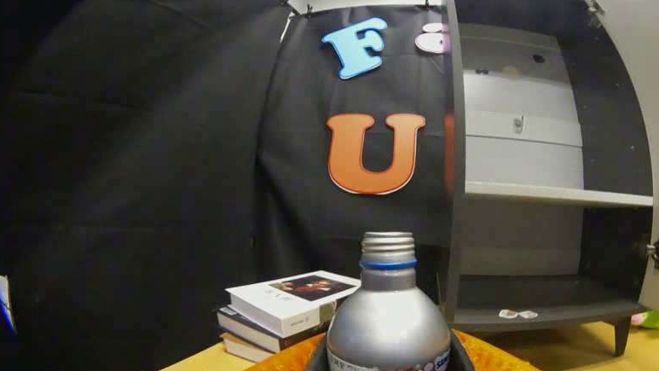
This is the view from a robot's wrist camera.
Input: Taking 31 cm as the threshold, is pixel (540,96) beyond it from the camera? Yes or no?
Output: Yes.
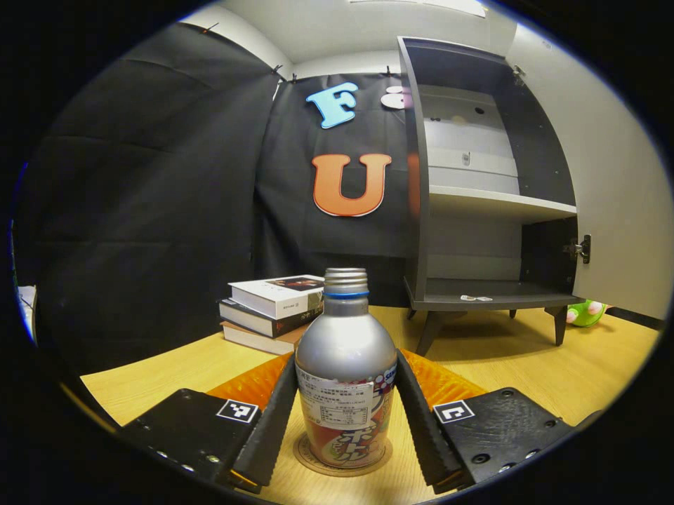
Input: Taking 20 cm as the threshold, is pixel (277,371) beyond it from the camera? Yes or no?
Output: No.
